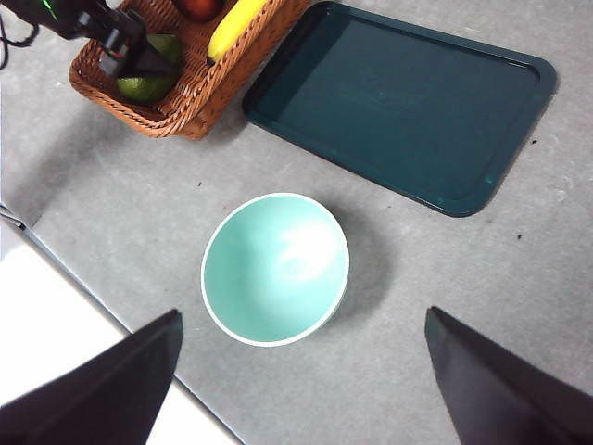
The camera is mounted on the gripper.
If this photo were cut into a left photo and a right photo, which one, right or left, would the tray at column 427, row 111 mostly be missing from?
left
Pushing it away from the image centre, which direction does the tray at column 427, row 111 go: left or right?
right
